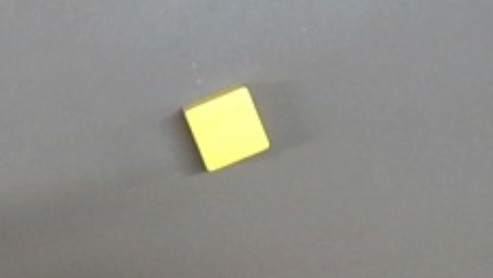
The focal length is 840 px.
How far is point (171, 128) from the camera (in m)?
0.672
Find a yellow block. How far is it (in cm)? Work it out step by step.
Pixel: (229, 130)
Edges: (214, 95), (240, 161)
Apparent size = sqrt((240 - 214)^2 + (161 - 95)^2) = 71 px
Actual size ≈ 5.6 cm
Distance from the camera = focal length * actual size / apparent size = 840 * 5.6 / 71 = 66.3 cm
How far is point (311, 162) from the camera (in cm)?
67.8
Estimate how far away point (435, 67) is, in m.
0.673
